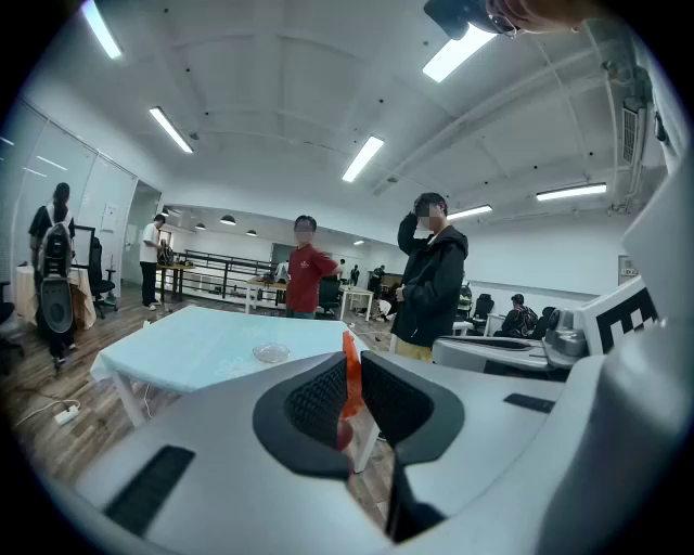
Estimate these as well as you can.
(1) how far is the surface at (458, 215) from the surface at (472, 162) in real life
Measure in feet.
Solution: Between the surface at (472, 162) and the surface at (458, 215), the distance is 3.8 ft.
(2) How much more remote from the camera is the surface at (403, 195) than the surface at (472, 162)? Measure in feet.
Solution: Seen from the camera, the surface at (403, 195) lies further off than the surface at (472, 162) by about 5.9 ft.
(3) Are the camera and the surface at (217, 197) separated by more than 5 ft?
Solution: Yes.
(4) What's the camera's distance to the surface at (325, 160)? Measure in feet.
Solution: The surface at (325, 160) lies at roughly 10.2 ft from the camera.
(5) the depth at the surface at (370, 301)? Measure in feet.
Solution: The camera sees the surface at (370, 301) at a depth of 12.5 ft.
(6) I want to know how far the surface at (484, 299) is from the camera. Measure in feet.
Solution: The camera depth at the surface at (484, 299) is 11.8 ft.
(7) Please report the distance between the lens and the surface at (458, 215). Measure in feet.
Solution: The distance between the lens and the surface at (458, 215) is 9.9 ft.
